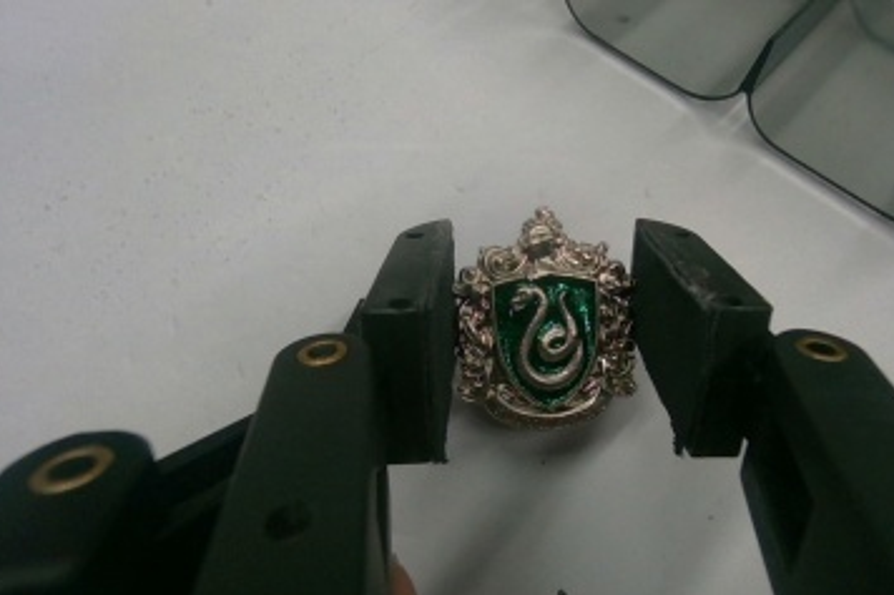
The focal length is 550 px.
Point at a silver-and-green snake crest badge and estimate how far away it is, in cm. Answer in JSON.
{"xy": [543, 294], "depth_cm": 9.1}
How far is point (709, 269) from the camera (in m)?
0.080
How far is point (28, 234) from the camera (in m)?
0.120
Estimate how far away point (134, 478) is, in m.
0.051
